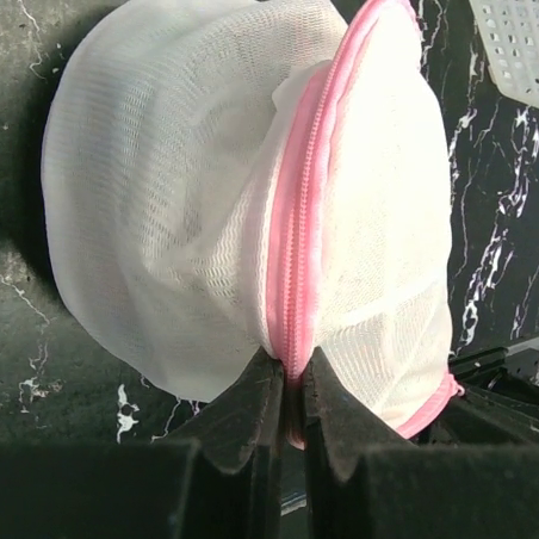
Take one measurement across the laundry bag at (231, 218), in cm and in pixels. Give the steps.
Real span ≈ 13.7 cm
Endpoints: (47, 218), (448, 218)
Span in the image = 448 - 47 = 401 px
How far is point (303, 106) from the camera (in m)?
0.12
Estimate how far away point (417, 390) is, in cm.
19.1
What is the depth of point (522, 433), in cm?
22.9
